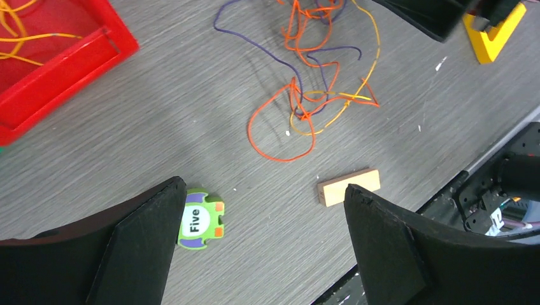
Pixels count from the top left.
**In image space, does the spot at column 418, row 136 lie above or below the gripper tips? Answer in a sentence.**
In the picture, the spot at column 418, row 136 is above the gripper tips.

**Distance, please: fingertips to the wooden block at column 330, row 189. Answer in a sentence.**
The wooden block at column 330, row 189 sits 6.7 inches from the gripper's fingertips.

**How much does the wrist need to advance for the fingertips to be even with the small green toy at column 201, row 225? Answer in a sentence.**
Along the gripper's pointing direction, the small green toy at column 201, row 225 lies ahead of the fingertips by 1.2 inches.

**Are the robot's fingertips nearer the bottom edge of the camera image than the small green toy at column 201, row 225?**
No.

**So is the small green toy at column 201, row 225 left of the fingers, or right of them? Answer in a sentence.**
The lateral correction needed for the small green toy at column 201, row 225 is to the left.

